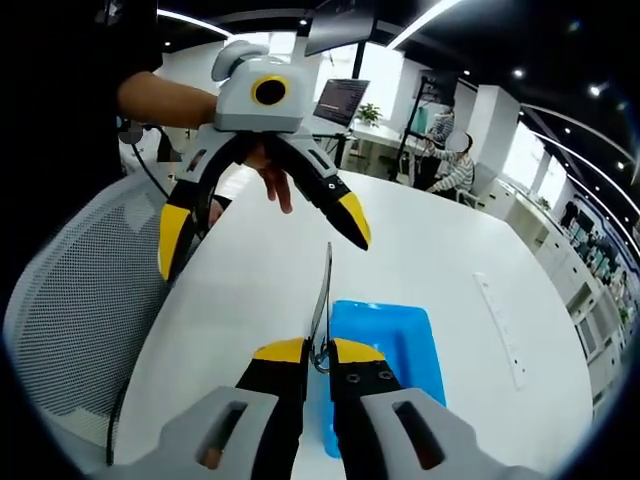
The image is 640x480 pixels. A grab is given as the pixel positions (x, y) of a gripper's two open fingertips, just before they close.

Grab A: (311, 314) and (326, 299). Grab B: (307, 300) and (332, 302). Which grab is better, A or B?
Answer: B

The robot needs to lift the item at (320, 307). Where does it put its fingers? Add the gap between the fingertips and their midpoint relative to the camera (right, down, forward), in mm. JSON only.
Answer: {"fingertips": [[303, 301], [336, 309]], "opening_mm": 28, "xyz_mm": [-2, 51, 171]}

